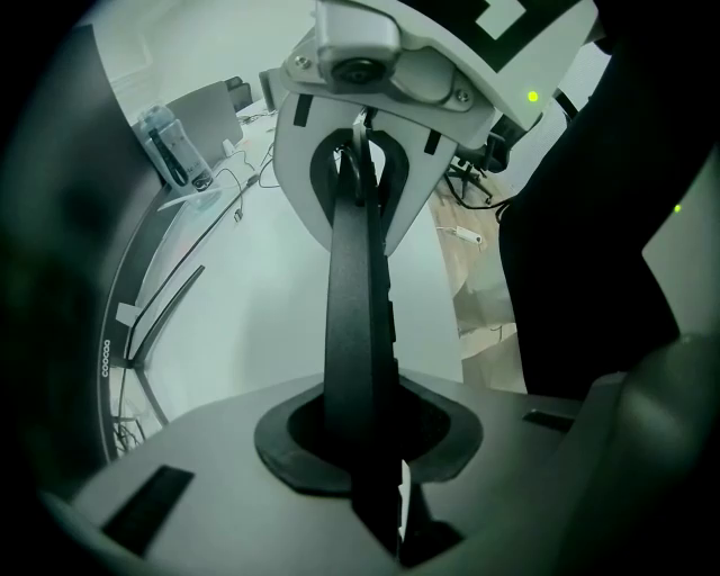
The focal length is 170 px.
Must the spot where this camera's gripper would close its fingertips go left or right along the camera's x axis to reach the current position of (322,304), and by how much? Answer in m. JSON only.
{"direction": "left", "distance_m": 0.057}

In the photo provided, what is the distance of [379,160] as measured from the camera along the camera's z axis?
13.71 inches

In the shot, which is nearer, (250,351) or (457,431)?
(457,431)

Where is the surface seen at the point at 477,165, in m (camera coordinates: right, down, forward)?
(0.987, -1.024, 1.094)

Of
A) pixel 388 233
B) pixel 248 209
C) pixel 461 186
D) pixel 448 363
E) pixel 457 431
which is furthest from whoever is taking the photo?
pixel 461 186

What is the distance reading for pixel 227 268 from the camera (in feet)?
0.758

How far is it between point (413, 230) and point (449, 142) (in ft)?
0.636

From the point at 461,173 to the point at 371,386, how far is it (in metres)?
1.991

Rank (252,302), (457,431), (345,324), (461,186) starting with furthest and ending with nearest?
1. (461,186)
2. (252,302)
3. (345,324)
4. (457,431)

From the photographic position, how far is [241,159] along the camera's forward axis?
384 mm

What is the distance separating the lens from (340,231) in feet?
0.323

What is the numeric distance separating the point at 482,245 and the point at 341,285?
1498 mm

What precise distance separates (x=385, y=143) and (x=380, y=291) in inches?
3.23

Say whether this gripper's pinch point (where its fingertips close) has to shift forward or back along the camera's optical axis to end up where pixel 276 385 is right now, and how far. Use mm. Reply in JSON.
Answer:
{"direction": "forward", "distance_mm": 59}

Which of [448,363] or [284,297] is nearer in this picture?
[448,363]

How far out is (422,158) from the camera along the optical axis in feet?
0.255

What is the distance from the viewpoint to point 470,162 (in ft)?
3.617

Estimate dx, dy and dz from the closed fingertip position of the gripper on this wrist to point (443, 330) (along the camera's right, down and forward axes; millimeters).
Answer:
(95, 2, 87)

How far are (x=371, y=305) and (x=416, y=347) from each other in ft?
0.448

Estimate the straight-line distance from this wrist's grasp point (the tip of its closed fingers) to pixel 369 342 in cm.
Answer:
4.4

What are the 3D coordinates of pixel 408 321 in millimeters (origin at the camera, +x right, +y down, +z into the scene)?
(58, 43, 201)

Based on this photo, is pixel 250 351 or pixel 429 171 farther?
pixel 250 351

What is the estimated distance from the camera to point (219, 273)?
0.227 metres

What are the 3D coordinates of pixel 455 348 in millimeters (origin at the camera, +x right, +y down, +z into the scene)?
(116, 76, 187)

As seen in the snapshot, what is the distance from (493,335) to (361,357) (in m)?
1.263

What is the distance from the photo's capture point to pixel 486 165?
3.313ft

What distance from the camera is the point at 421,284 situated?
0.222m
